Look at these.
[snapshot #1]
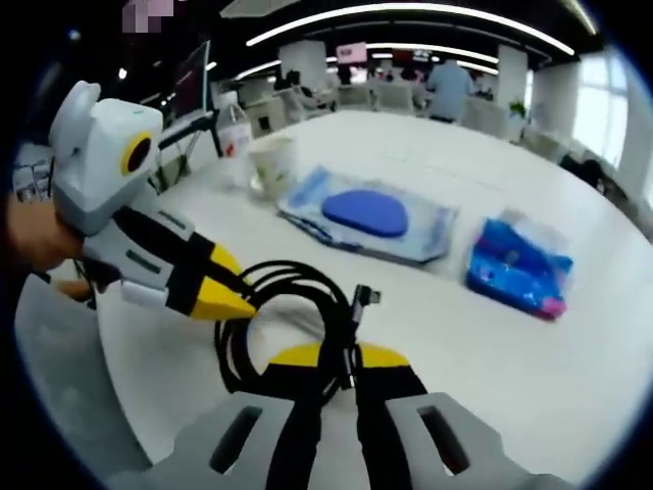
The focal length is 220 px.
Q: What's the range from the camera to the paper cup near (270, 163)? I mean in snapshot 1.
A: approximately 27.0 cm
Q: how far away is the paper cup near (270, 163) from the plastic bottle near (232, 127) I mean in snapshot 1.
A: approximately 11.2 cm
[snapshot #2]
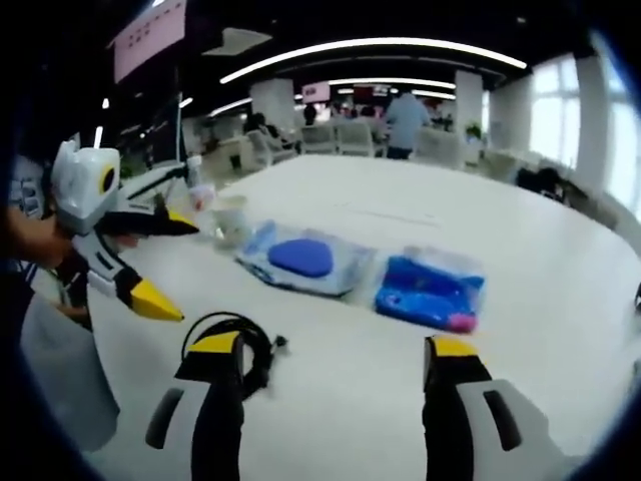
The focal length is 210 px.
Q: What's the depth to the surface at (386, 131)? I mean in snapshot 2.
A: approximately 249.9 cm
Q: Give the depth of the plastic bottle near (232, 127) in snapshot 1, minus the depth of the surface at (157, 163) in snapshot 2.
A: -31.7 cm
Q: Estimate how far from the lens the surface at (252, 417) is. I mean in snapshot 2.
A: approximately 13.9 cm
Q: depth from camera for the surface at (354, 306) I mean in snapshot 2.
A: approximately 25.4 cm
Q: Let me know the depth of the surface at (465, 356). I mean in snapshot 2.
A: approximately 7.3 cm
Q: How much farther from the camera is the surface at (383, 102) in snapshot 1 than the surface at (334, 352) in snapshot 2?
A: 187.3 cm
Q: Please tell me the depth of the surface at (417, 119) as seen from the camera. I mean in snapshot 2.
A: approximately 204.2 cm
